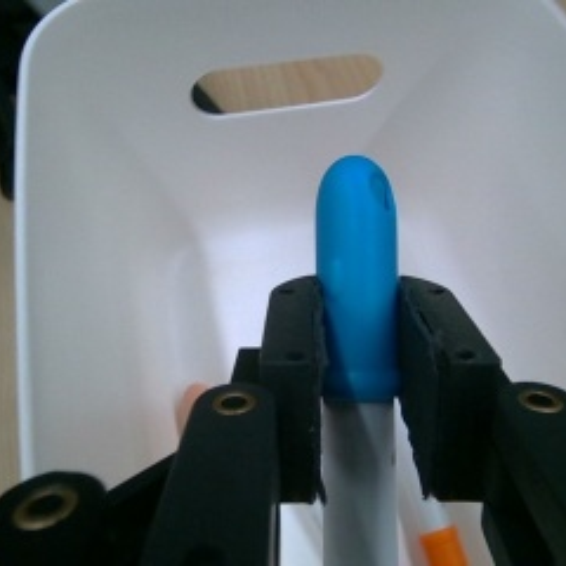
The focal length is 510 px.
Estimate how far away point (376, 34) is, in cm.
20.3
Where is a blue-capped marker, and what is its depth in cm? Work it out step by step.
Pixel: (354, 206)
Edges: (319, 279), (397, 279)
Apparent size = 397 - 319 = 78 px
Actual size ≈ 1.6 cm
Depth = focal length · actual size / apparent size = 510 · 1.6 / 78 = 10.5 cm
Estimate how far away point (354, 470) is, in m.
0.091
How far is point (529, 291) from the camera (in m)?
0.228
